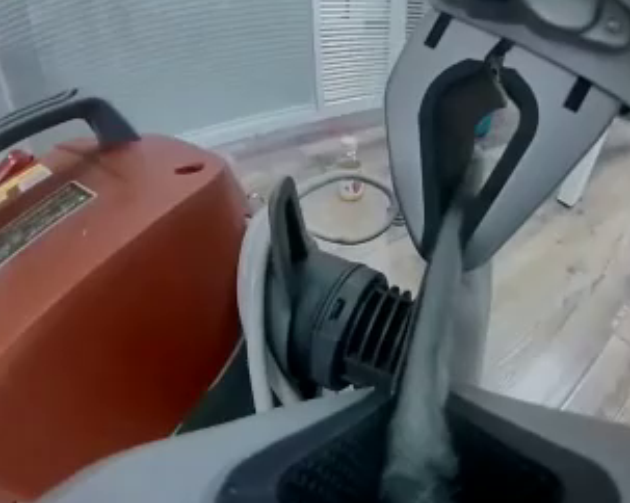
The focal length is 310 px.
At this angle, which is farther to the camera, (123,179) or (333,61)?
(333,61)

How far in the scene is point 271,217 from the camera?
111mm

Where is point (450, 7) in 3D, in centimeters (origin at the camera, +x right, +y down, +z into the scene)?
(4.9, -10.1, 9.9)

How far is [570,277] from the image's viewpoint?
562mm

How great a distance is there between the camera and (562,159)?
92 millimetres

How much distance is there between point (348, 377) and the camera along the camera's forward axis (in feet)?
0.397

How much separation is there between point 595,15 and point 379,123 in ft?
4.230

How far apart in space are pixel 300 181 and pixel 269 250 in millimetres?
853

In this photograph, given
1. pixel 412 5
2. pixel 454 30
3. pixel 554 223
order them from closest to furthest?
1. pixel 454 30
2. pixel 554 223
3. pixel 412 5

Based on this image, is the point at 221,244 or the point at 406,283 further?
the point at 406,283

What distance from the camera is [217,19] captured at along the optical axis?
0.924 metres

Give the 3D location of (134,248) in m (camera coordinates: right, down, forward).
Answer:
(-0.056, -0.001, 0.097)

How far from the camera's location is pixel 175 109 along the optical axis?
107.6cm

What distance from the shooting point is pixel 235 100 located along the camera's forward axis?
114.8 centimetres

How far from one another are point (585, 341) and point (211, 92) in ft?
4.386

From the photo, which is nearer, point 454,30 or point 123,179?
point 454,30

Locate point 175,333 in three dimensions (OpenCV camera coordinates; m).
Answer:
(-0.049, 0.028, 0.110)

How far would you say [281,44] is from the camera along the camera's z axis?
1.062 metres

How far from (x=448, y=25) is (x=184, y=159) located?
0.430 feet

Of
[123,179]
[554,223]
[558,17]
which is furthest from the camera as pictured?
[554,223]

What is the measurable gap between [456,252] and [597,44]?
100 millimetres

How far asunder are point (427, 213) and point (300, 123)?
128.1 centimetres

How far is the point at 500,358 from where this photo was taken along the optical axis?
1.564 ft
